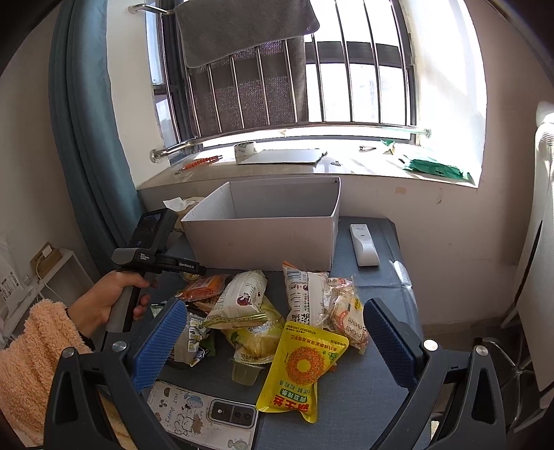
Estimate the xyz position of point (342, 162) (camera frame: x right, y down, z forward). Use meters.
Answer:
(0.212, -0.232, 0.593)

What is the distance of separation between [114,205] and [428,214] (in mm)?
1011

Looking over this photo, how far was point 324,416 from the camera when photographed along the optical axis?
7.31 inches

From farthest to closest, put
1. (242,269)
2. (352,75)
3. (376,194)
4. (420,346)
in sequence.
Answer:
(352,75)
(376,194)
(242,269)
(420,346)

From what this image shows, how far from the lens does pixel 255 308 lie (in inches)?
9.19

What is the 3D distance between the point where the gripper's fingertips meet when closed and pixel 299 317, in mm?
152

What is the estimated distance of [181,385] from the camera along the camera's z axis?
232mm

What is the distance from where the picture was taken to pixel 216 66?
74.6 cm

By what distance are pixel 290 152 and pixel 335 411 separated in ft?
2.547

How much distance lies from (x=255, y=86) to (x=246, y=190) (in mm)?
619

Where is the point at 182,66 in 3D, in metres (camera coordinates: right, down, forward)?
(-0.503, -0.955, 0.808)

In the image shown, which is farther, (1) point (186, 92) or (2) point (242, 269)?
(1) point (186, 92)

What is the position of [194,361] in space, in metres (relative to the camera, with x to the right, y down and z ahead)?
(-0.104, 0.162, 0.235)

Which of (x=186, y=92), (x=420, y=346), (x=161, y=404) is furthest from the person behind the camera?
(x=186, y=92)

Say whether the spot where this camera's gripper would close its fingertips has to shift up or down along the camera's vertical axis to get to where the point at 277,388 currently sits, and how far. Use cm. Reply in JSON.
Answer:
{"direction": "down", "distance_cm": 14.6}

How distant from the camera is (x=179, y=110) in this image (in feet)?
3.091

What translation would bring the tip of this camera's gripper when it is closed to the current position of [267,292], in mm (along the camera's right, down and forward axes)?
(-12, 61, 248)

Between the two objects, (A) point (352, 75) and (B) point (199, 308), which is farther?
(A) point (352, 75)

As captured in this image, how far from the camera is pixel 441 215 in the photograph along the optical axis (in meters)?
0.476

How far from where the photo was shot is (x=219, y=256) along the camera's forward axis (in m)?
0.423

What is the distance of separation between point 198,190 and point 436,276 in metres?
0.872

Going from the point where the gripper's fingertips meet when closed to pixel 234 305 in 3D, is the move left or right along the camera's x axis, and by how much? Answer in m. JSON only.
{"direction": "left", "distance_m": 0.046}

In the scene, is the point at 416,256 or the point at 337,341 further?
the point at 416,256

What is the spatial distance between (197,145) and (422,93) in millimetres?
1249

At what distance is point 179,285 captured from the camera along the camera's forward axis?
414 mm

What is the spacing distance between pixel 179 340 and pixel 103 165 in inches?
25.37

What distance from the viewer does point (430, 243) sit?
1.752ft
